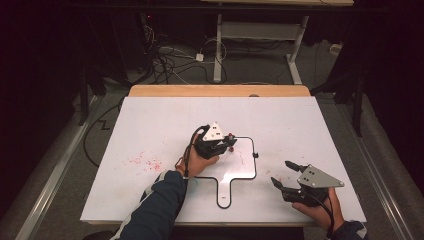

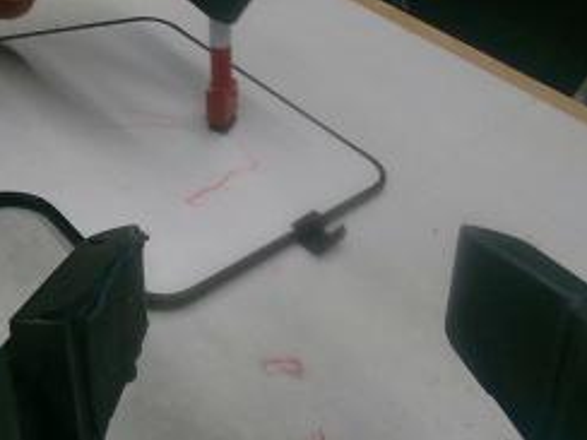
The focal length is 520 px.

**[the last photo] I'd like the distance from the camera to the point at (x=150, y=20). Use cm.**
35.0 cm

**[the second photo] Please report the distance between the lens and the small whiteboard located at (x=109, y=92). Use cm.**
27.1 cm

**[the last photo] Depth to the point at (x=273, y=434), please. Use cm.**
15.8 cm

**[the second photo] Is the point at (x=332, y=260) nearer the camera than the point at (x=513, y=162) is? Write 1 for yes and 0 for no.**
1

